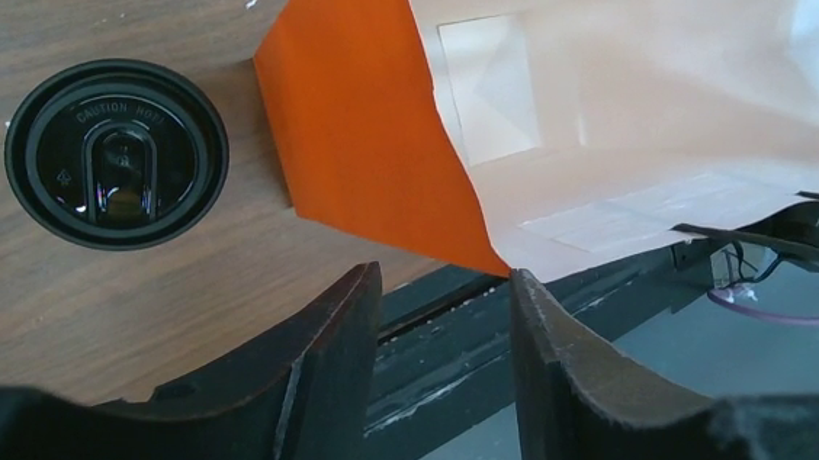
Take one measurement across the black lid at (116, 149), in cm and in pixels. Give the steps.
Actual span ≈ 8.5 cm
Edge pixels: (116, 60), (116, 248)
Apparent span = 248 − 60 = 188 px
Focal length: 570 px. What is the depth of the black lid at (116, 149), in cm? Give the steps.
Depth = focal length × actual span ÷ apparent span = 570 × 8.5 ÷ 188 = 25.8 cm
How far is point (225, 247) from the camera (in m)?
0.378
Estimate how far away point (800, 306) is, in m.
0.703
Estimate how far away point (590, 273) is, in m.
0.531
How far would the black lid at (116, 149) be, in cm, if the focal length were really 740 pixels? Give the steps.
Depth = focal length × actual span ÷ apparent span = 740 × 8.5 ÷ 188 = 33.5 cm
